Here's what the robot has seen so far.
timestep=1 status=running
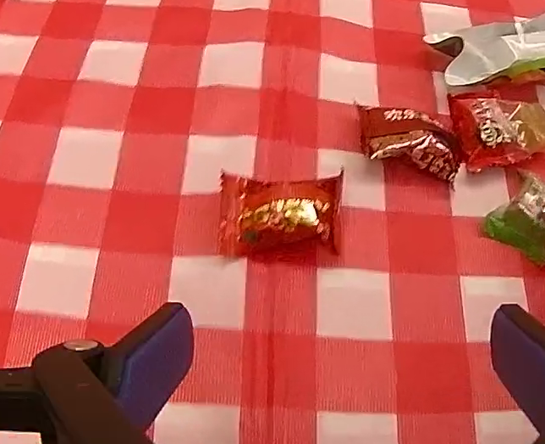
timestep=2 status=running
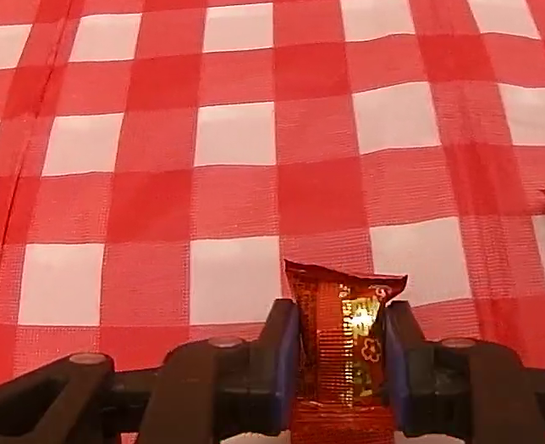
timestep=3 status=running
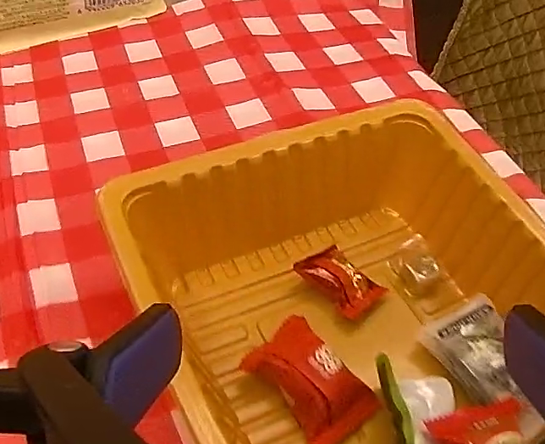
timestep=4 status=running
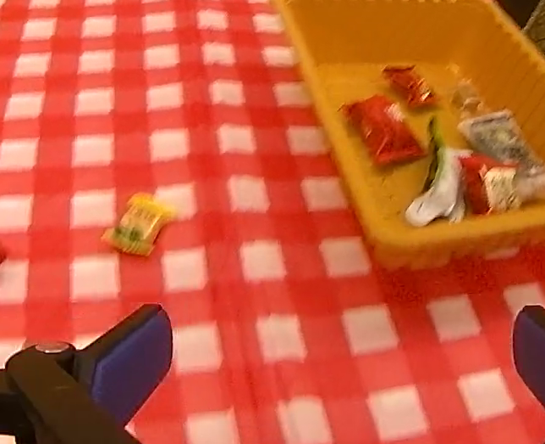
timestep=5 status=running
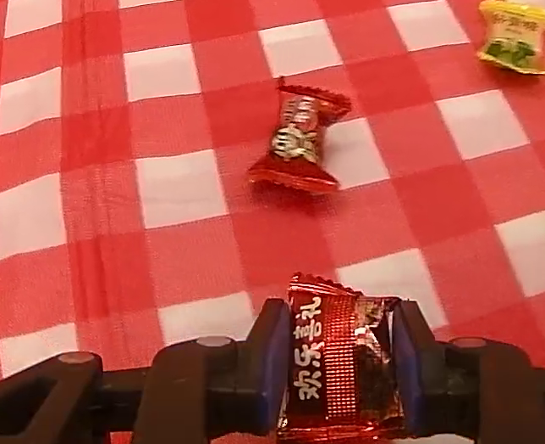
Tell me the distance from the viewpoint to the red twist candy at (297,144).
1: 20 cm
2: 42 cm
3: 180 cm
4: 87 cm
1
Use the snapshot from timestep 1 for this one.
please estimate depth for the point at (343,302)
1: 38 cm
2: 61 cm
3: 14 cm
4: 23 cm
4
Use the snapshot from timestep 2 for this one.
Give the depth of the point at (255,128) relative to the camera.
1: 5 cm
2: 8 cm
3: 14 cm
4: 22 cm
4
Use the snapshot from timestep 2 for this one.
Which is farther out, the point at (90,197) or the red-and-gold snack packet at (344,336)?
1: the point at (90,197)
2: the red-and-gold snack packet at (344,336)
1
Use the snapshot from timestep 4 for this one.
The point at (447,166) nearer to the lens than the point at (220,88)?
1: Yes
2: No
1
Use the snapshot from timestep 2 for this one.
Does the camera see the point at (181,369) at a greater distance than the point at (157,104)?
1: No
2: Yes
1
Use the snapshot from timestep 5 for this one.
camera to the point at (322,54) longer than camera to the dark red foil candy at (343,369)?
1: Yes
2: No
1
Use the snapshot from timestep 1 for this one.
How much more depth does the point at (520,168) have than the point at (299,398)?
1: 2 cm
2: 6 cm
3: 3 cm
2
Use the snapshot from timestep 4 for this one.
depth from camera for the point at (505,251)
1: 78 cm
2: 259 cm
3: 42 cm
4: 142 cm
3
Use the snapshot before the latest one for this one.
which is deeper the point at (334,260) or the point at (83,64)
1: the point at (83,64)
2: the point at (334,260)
1
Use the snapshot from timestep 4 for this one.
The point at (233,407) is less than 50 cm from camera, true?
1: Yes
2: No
1
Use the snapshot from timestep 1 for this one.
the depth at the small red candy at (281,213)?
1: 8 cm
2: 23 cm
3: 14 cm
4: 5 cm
2
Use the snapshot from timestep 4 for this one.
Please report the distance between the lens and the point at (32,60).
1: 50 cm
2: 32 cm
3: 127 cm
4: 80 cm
1
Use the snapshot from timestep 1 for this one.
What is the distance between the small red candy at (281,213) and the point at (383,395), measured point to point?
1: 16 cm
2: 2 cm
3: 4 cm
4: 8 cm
4
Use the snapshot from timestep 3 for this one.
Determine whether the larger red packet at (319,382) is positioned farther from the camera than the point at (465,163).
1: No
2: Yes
1
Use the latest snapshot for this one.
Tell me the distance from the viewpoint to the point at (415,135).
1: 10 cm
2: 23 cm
2
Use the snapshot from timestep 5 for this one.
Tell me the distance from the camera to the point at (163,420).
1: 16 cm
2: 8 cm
2
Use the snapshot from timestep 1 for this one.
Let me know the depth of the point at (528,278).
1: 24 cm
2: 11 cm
1
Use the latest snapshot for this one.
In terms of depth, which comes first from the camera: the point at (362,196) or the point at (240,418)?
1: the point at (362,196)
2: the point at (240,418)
2
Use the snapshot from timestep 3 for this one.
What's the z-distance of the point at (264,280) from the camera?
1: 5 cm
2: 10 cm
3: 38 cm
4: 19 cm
3
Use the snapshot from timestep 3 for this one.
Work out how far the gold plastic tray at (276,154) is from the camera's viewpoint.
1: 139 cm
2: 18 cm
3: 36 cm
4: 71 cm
3
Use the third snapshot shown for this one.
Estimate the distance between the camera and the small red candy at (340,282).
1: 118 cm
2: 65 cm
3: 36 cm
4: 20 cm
3
